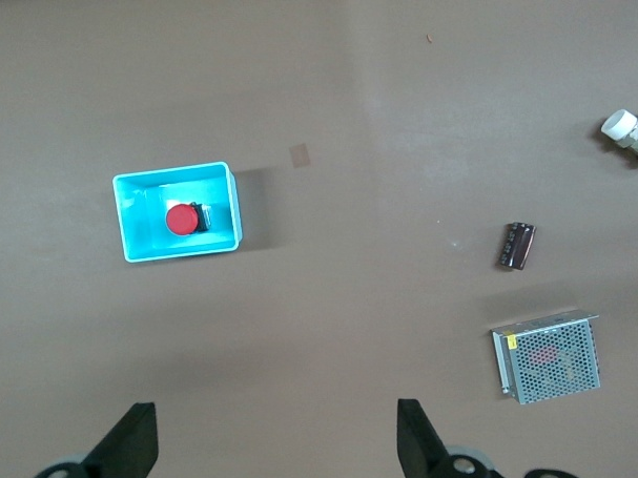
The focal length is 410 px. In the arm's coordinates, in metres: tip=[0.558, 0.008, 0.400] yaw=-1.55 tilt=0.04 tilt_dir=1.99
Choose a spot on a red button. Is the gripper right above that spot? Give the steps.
Red button: at (181, 217)
Going straight down, the gripper lands at: (309, 270)
Gap right in the picture: about -0.152 m
Gap up in the picture: about 0.078 m
Picture right, in the arm's axes = (cos(yaw), sin(yaw)) = (cos(-1.55), sin(-1.55)) = (0.021, -1.000)
Picture up, in the arm's axes = (-sin(yaw), cos(yaw)) = (1.000, 0.021)
Move = gap right * picture right + gap up * picture up = -0.152 * (0.021, -1.000) + 0.078 * (1.000, 0.021) = (0.075, 0.154) m
New position = tip + move = (0.558, 0.008) + (0.075, 0.154) = (0.633, 0.162) m
Length of the move = sqrt(0.075^2 + 0.154^2) = 0.171 m
Lined up (within 0.02 m)? 0.171 >= 0.02, so no
